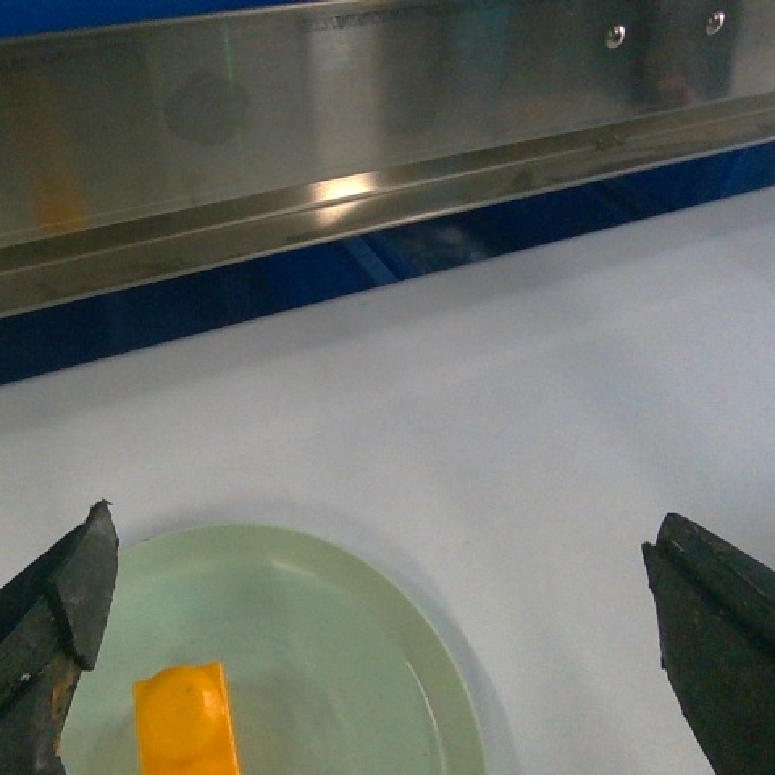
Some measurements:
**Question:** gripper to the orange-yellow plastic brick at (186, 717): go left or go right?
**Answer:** Left

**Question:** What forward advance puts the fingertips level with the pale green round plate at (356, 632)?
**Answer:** 4.1 in

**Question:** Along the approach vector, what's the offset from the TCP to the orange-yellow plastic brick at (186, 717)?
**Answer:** 1.7 in

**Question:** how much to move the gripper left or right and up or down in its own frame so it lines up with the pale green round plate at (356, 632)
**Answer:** Right: 0.2 in, down: 5.8 in

